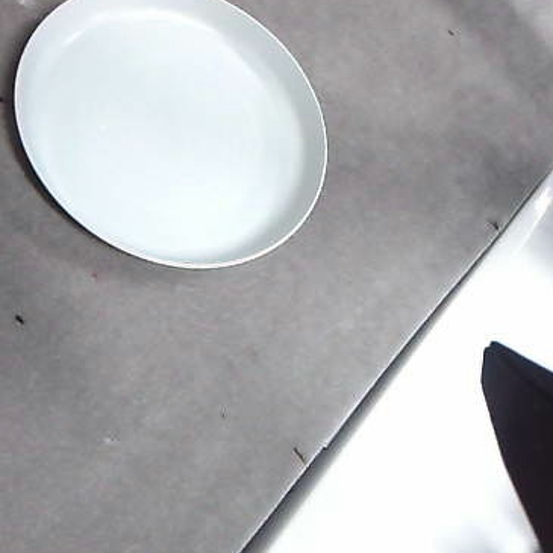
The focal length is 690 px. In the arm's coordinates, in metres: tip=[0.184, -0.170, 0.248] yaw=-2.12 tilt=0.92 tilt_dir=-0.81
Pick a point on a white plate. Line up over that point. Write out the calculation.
White plate: at (170, 124)
Spot straight below the gripper: (74, 503)
Error right in the image ≈ 0.032 m
Error up in the image ≈ 0.206 m
Image right, in the arm's axes = (cos(yaw), sin(yaw)) = (cos(-2.12), sin(-2.12)) = (-0.522, -0.853)
Image up, in the arm's axes = (-sin(yaw), cos(yaw)) = (0.853, -0.522)
Move = error right * image right + error up * image up = 0.032 * (-0.522, -0.853) + 0.206 * (0.853, -0.522) = (0.159, -0.135) m
Target = tip + move = (0.184, -0.170) + (0.159, -0.135) = (0.343, -0.305) m
Length of the move = sqrt(0.159^2 + (-0.135)^2) = 0.209 m
Lined up already (within 0.02 m)? 0.209 >= 0.02, so no
